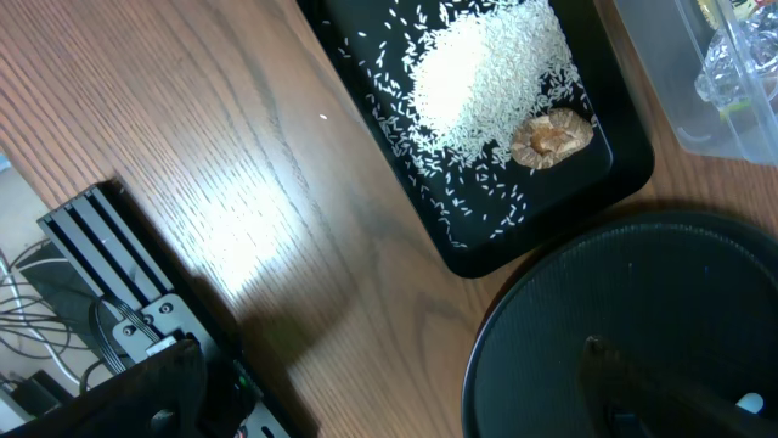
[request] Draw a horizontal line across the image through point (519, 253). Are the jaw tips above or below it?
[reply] below
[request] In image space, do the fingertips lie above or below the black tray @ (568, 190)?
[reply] below
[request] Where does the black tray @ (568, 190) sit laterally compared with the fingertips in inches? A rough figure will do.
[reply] 6 inches right
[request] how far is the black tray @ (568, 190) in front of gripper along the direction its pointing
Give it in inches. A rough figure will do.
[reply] 10 inches
